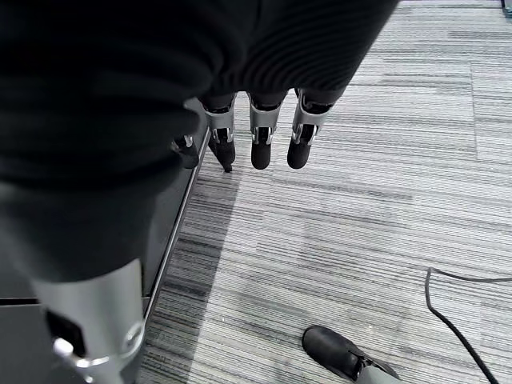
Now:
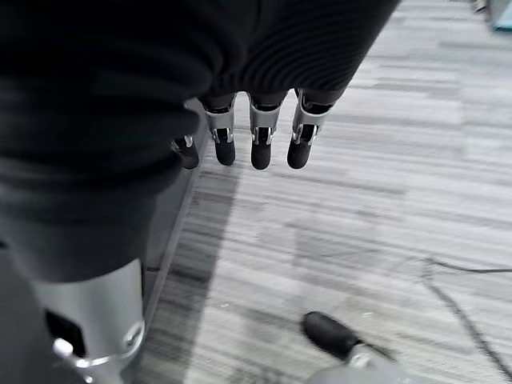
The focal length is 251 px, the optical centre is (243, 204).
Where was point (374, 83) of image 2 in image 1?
[378, 79]
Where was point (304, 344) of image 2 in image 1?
[304, 360]
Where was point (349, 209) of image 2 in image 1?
[351, 216]
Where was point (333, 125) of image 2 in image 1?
[334, 125]
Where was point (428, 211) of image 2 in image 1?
[435, 218]
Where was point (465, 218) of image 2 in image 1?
[475, 224]
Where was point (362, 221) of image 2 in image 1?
[364, 229]
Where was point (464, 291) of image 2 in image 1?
[473, 303]
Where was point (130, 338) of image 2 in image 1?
on the gripper
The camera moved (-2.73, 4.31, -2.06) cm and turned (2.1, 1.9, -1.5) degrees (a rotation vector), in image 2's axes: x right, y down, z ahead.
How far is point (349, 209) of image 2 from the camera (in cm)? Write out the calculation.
Match in image 1: (351, 216)
Lens distortion: small
With the camera's turn undone = (351, 216) rotated by (-2.1, -1.9, 1.5) degrees = (341, 228)
Disparity in y = 228 - 209 = 19 px
Pixels from centre = 228 - 204 = 24 px
Depth = (focal length * move down - pixels from centre * move ahead) / disparity = (251 * 4.31 - 24 * (-2.06)) / 19 = (1081.81 - (-49.44)) / 19 = 1131.25 / 19 = 59.5 cm
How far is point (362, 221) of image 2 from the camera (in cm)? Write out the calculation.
Match in image 1: (364, 229)
Lens distortion: small
With the camera's turn undone = (364, 229) rotated by (-2.1, -1.9, 1.5) degrees = (354, 241)
Disparity in y = 241 - 221 = 20 px
Pixels from centre = 241 - 204 = 37 px
Depth = (focal length * move down - pixels from centre * move ahead) / disparity = (251 * 4.31 - 37 * (-2.06)) / 20 = (1081.81 - (-76.22)) / 20 = 1158.03 / 20 = 57.9 cm
